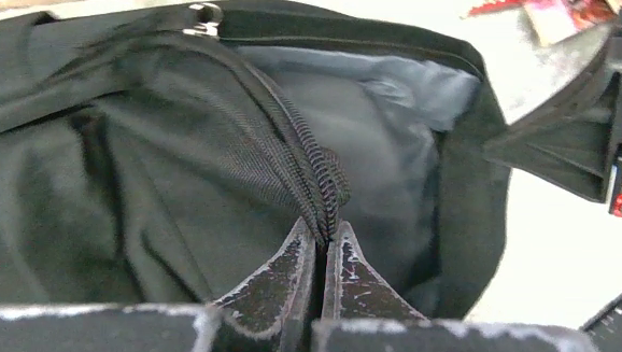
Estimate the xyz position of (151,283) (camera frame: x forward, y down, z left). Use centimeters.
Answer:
(27.5, 6.2, 9.1)

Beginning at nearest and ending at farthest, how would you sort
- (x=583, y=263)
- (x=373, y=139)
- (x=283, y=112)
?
(x=283, y=112)
(x=373, y=139)
(x=583, y=263)

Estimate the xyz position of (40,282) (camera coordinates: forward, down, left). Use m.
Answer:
(0.275, 0.061, 0.153)

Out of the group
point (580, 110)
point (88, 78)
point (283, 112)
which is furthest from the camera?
point (88, 78)

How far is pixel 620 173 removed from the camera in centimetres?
22.7

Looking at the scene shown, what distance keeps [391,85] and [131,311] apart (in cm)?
26.0

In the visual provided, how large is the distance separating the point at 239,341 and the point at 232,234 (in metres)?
0.23

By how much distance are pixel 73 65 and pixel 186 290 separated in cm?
13.8

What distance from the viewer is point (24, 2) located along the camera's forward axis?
34.0 centimetres

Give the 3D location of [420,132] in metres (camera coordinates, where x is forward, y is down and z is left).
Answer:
(0.304, -0.029, -0.073)

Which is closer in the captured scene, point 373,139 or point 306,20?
point 306,20

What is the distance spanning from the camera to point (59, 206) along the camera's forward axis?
0.28 m

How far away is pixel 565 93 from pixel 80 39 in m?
0.27

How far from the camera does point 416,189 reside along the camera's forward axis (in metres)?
0.31

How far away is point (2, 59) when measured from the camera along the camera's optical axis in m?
0.27

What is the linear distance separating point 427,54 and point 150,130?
0.521 ft

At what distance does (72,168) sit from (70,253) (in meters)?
0.05

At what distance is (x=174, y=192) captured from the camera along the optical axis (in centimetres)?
27.4

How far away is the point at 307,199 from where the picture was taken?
0.457 ft

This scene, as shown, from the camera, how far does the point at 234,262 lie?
26.9 centimetres

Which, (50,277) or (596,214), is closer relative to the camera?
(50,277)

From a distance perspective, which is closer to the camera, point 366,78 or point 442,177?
point 366,78

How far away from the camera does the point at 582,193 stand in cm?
26.4
